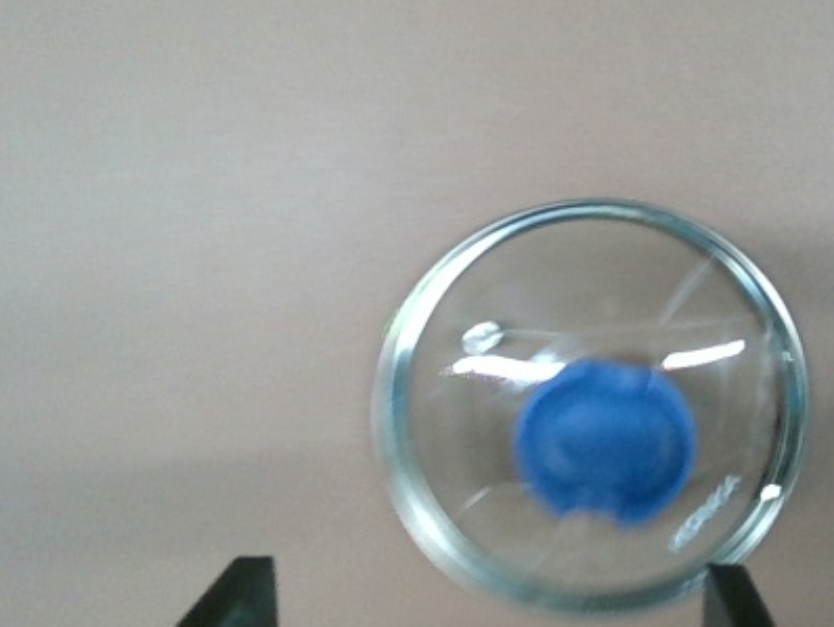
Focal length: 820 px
Is the blue knob seen at column 606, row 430 higher or lower than the gripper's aim point in the wrist camera, and by what distance (centimeters)?
up by 1
Tell me the distance between the camera and the lid seen at column 591, row 382. (in centimeters) Just the number.
28
Do you need to move left to be aligned with the blue knob seen at column 606, row 430? (yes/no)
no
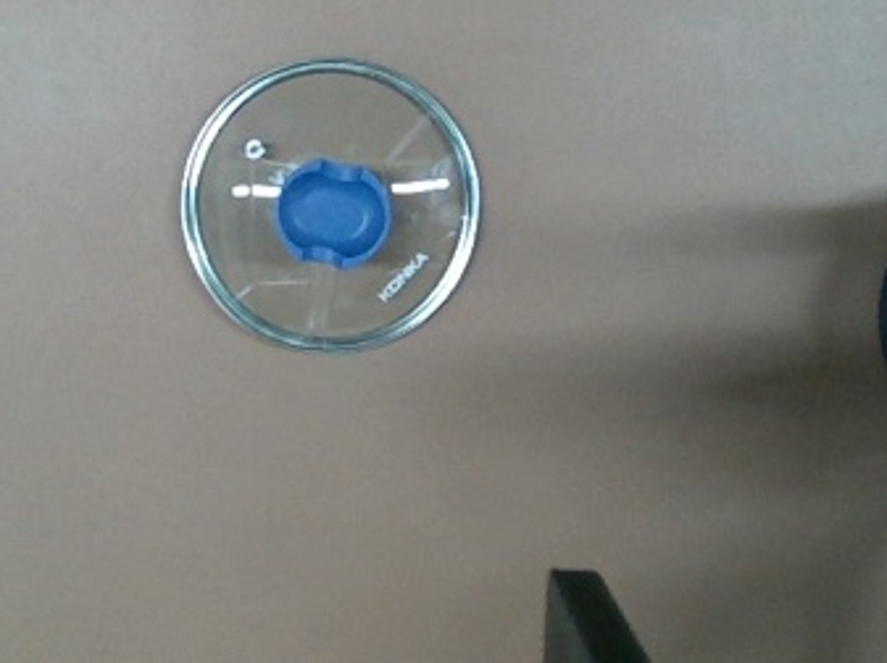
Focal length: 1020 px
Is the blue knob seen at column 335, row 206 higher or lower than the gripper's aim point in the wrist camera, and by what distance (centimeters)?
up by 5
Tell me the distance between the camera and the blue knob seen at column 335, row 206. (in centimeters) Just the number.
54
Do you need to move left to be aligned with the blue knob seen at column 335, row 206? (yes/no)
no
